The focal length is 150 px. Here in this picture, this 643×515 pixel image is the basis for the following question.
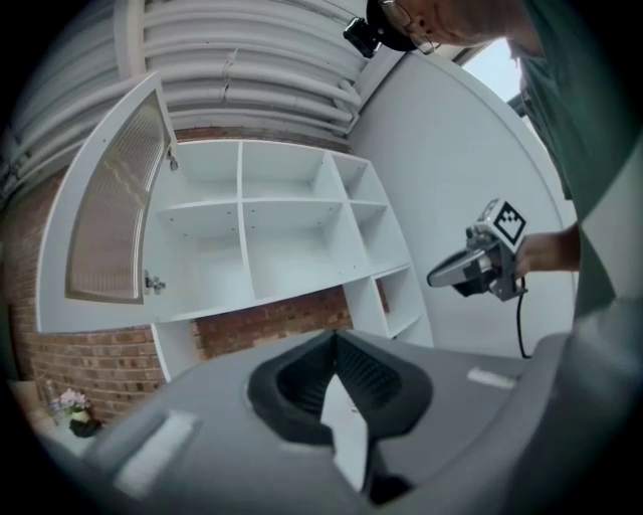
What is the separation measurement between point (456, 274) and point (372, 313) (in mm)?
431

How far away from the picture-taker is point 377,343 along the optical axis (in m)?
0.084

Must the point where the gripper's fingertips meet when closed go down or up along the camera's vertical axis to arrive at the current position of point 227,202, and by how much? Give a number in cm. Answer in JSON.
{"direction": "up", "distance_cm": 22.0}

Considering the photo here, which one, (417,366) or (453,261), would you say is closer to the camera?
(417,366)

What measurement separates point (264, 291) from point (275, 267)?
0.388 feet

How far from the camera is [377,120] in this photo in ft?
3.430

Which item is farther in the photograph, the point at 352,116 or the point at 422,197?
the point at 352,116

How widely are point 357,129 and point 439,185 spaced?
3.388 feet

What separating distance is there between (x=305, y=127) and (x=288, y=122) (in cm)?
17.4

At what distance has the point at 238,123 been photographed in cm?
86.3

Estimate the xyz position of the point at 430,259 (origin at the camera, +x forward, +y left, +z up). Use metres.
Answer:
(0.914, -0.695, -0.029)

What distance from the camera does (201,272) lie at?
0.526m

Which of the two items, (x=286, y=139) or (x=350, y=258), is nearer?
(x=350, y=258)

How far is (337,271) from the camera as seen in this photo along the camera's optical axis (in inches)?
29.36

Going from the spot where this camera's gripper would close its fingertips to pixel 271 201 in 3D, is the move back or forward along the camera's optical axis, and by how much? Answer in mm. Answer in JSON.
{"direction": "forward", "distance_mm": 379}

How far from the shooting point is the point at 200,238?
1.815 ft

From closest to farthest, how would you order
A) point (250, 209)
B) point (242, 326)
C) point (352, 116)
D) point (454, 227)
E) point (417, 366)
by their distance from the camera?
point (417, 366) → point (250, 209) → point (242, 326) → point (454, 227) → point (352, 116)

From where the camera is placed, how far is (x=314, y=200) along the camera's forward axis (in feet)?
1.846

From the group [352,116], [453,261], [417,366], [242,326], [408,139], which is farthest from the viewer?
[352,116]

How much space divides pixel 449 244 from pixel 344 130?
128.4 centimetres

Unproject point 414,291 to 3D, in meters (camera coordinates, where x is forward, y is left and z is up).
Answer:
(0.697, -0.438, -0.184)

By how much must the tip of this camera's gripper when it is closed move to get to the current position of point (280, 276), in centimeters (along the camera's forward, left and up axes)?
(55.5, 21.8, -4.3)

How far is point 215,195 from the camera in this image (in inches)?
24.56

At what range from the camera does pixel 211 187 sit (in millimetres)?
623

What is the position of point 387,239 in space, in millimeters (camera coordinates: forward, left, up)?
(798, -327, 81)

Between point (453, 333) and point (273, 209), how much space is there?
1268 millimetres

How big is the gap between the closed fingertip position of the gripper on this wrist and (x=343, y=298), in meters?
0.765
